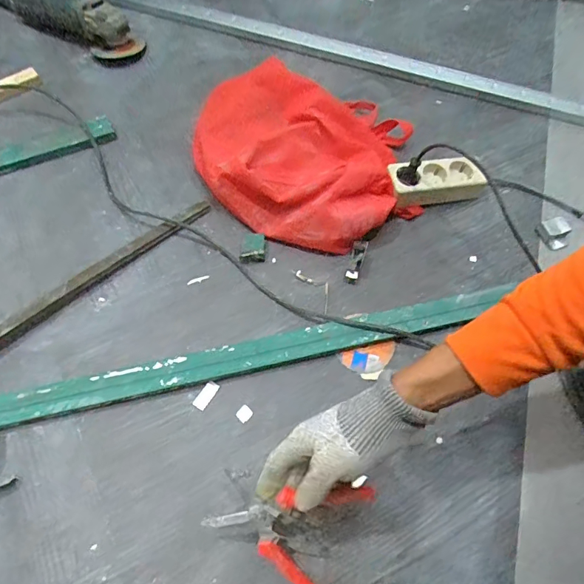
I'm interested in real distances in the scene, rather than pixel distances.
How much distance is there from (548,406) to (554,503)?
0.114 meters

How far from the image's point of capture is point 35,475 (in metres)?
0.510

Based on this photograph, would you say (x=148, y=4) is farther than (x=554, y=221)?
Yes

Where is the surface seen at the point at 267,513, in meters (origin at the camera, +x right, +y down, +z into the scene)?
(-0.025, 0.227, 0.447)

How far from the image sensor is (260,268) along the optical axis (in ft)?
2.100

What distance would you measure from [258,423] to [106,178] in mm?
468

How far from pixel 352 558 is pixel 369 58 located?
81.0 cm

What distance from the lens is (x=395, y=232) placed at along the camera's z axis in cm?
67.2

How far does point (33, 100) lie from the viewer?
0.760 meters

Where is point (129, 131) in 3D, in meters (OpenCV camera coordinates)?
(-0.281, -0.278, 0.755)

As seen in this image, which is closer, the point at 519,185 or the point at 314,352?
the point at 314,352

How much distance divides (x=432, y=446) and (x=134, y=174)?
1.998ft

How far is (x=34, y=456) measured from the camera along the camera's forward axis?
0.519 metres

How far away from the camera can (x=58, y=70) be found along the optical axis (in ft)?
2.634

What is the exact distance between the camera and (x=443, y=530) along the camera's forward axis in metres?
0.501

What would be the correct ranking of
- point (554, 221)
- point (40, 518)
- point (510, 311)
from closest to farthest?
point (510, 311) < point (40, 518) < point (554, 221)

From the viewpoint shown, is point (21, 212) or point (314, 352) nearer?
point (314, 352)

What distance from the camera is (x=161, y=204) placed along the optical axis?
2.258 feet

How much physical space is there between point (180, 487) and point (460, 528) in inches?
12.93

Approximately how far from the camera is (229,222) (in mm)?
679

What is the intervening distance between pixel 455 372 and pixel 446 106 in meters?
0.640

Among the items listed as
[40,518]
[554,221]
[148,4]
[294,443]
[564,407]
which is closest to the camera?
[294,443]

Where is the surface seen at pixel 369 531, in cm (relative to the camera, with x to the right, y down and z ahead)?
(8.8, 27.2, 49.6)
